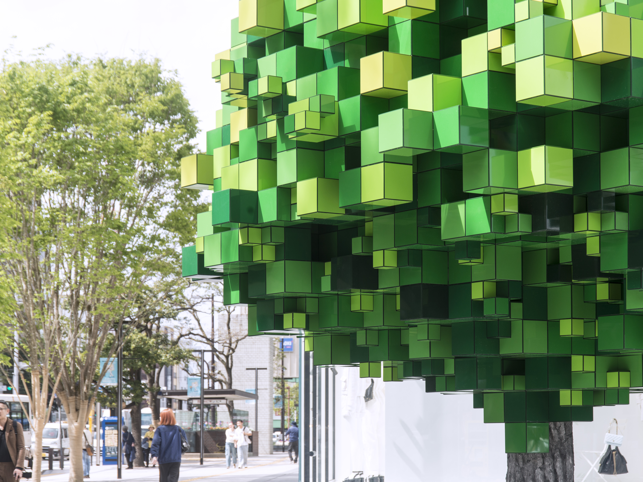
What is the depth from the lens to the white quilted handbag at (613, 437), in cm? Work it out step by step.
Edges: (614, 418), (614, 445)
True span across the line of sight ≈ 32.6 cm
Apparent span = 445 - 418 = 27 px
Focal length ≈ 1490 px
Distance = focal length · true span / apparent span = 1490 · 32.6 / 27 = 1799.0 cm
